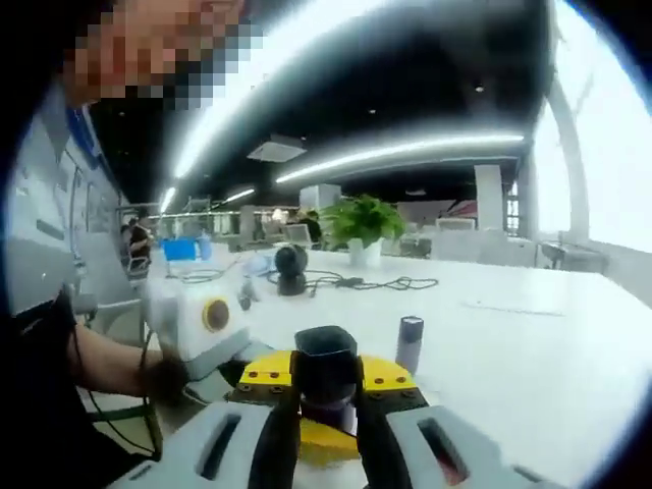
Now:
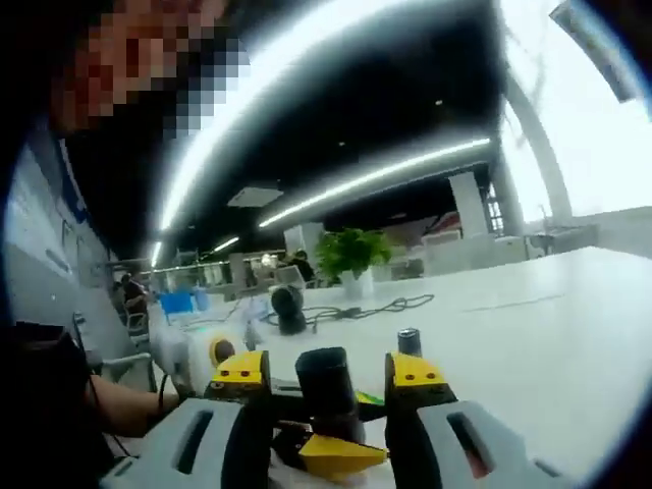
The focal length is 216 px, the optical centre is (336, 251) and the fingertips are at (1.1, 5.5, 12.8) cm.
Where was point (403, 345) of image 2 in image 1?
[405, 333]
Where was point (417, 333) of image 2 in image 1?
[421, 323]
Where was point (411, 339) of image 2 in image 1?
[414, 327]
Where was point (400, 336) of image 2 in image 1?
[404, 323]
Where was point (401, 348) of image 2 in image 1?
[403, 335]
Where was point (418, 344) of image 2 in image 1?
[419, 334]
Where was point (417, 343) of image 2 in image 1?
[419, 333]
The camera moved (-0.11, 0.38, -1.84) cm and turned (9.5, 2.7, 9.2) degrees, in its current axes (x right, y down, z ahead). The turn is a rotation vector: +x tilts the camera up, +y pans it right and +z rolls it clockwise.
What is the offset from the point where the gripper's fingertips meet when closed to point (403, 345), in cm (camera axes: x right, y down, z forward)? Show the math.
Match in image 1: (405, 333)
Lens distortion: too large to triangulate
Depth ≈ 23.3 cm
Right of the camera ≈ 8.2 cm
Down from the camera ≈ 11.4 cm
Offset = (right, down, depth) − fingertips = (8.2, 11.4, 23.3) − (1.1, 5.5, 12.8) = (7.1, 5.9, 10.5) cm
Between the fingers? no
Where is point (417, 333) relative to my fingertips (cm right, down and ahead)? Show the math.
Match in image 1: (421, 323)
Lens distortion: too large to triangulate
Depth ≈ 23.3 cm
Right of the camera ≈ 9.7 cm
Down from the camera ≈ 9.9 cm
Offset = (right, down, depth) − fingertips = (9.7, 9.9, 23.3) − (1.1, 5.5, 12.8) = (8.6, 4.4, 10.5) cm
Between the fingers? no
